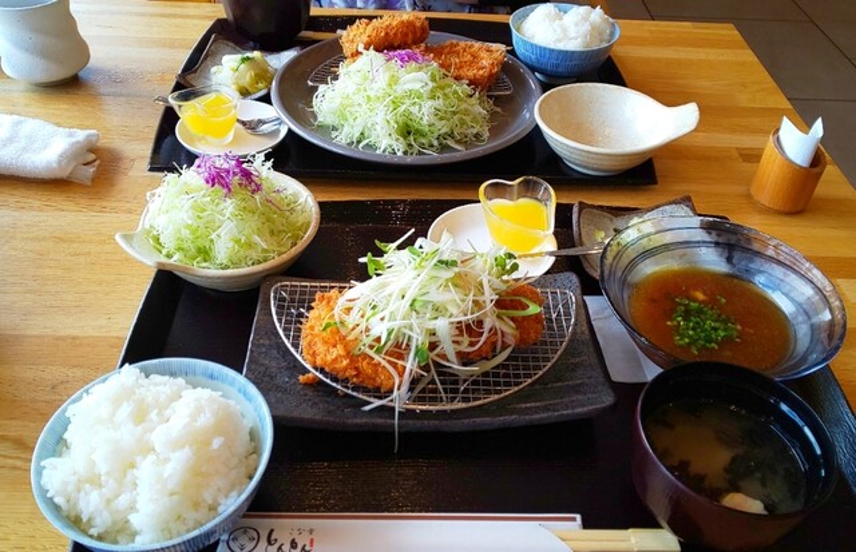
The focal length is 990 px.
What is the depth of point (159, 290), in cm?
67.8
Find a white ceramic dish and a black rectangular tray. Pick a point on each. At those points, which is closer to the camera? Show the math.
White ceramic dish: pixel (222, 277), depth ≈ 65.8 cm
Black rectangular tray: pixel (357, 169), depth ≈ 81.7 cm
Comparison: 65.8 < 81.7
Closer to the camera: white ceramic dish
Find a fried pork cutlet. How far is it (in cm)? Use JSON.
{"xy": [373, 370], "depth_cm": 60.1}
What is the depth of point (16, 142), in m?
0.78
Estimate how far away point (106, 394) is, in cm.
54.1
